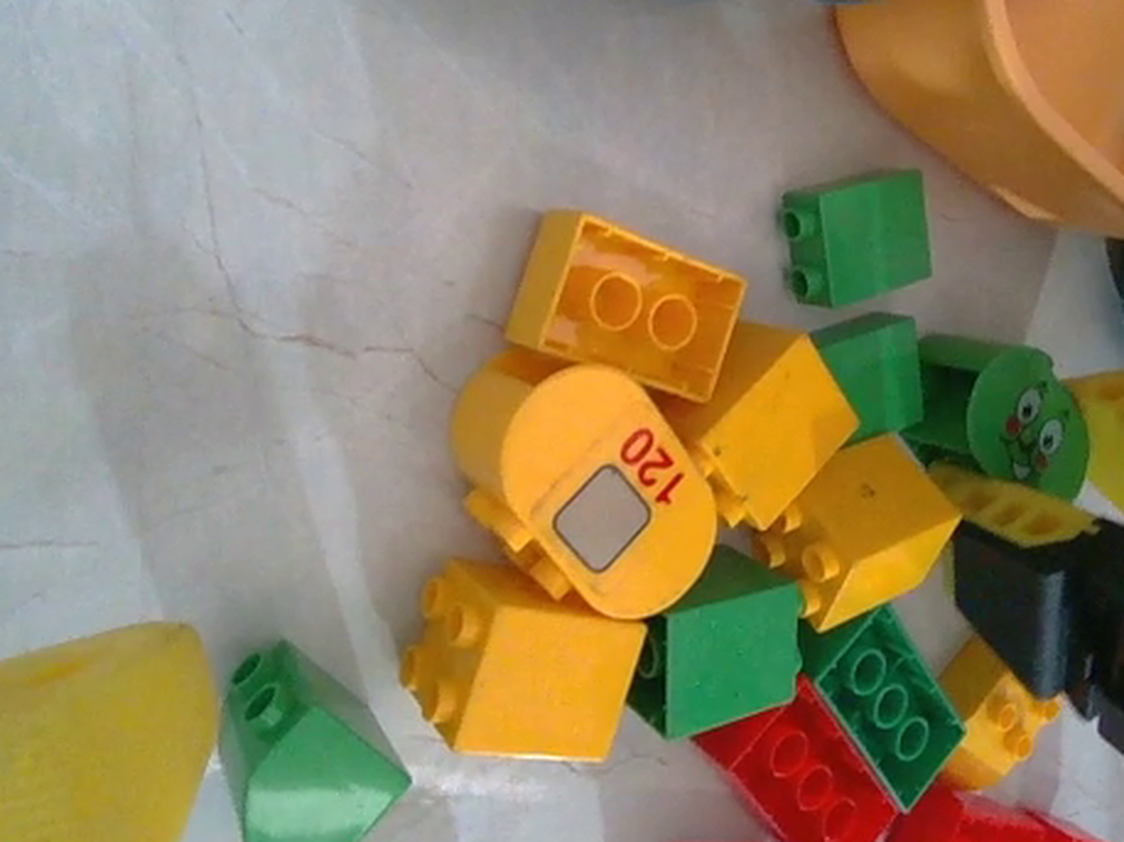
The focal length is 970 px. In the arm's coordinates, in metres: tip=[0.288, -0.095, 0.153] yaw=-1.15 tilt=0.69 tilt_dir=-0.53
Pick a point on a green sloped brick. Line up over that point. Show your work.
Green sloped brick: at (300, 759)
Going straight down, the gripper lands at: (315, 434)
Error right in the image ~ -0.012 m
Error up in the image ~ -0.055 m
Image right, in the arm's axes = (cos(yaw), sin(yaw)) = (cos(-1.15), sin(-1.15)) = (0.408, -0.913)
Image up, in the arm's axes = (-sin(yaw), cos(yaw)) = (0.913, 0.408)
Move = error right * image right + error up * image up = -0.012 * (0.408, -0.913) + (-0.055) * (0.913, 0.408) = (-0.055, -0.011) m
New position = tip + move = (0.288, -0.095) + (-0.055, -0.011) = (0.233, -0.106) m
Distance to move = sqrt((-0.055)**2 + (-0.011)**2) = 0.056 m
Lined up already (within 0.02 m)? 0.056 >= 0.02, so no
